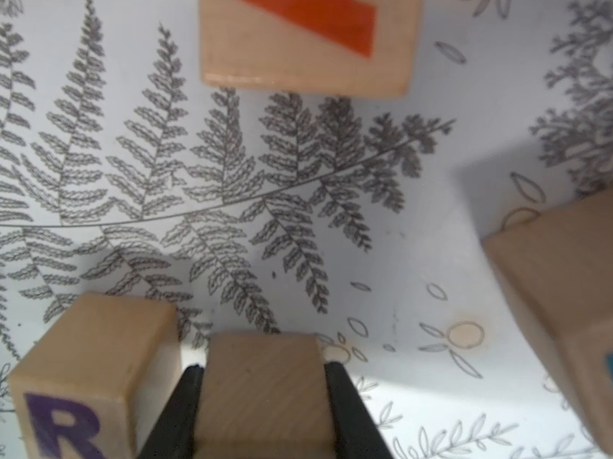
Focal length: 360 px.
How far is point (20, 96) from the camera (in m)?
0.091
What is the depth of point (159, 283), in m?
0.103
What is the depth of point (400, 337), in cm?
9.7
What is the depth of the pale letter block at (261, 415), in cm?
7.4
